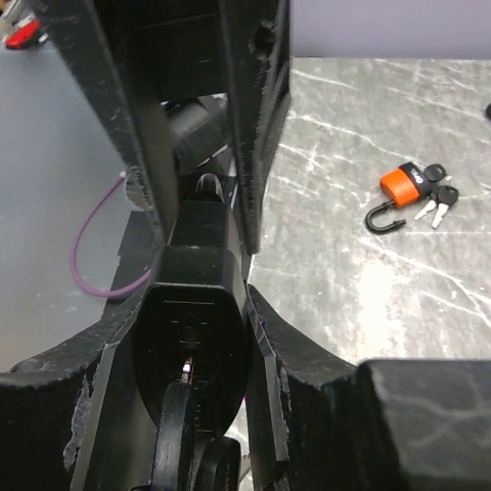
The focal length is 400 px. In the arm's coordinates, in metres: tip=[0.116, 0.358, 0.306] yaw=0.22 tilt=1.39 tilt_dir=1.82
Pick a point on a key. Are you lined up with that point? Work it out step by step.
Key: at (447, 193)
Going straight down, the gripper lands at: (198, 293)
Error right in the image ≈ 0.232 m
Error up in the image ≈ 0.223 m
Image right, in the arm's axes = (cos(yaw), sin(yaw)) = (cos(0.22), sin(0.22)) = (0.976, 0.218)
Image up, in the arm's axes = (-sin(yaw), cos(yaw)) = (-0.218, 0.976)
Move = error right · image right + error up · image up = 0.232 · (0.976, 0.218) + 0.223 · (-0.218, 0.976) = (0.178, 0.268) m
New position = tip + move = (0.116, 0.358) + (0.178, 0.268) = (0.294, 0.626) m
Length of the move = √(0.178² + 0.268²) = 0.322 m
Lined up (within 0.02 m)? 0.322 ≥ 0.02, so no
